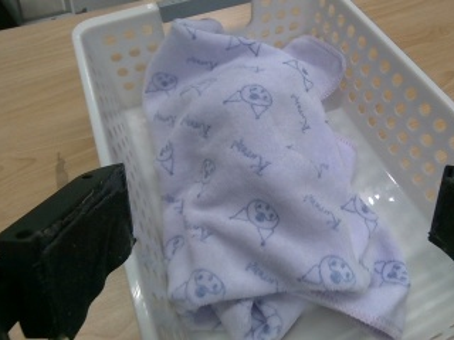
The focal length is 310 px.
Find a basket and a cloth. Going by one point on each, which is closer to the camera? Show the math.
Basket: at (412, 131), depth ≈ 22.3 cm
Cloth: at (280, 244), depth ≈ 16.9 cm
Compare the depths: 16.9 < 22.3
Answer: cloth
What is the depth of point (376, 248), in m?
0.202
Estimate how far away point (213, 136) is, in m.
0.199
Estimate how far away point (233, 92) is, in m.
0.199
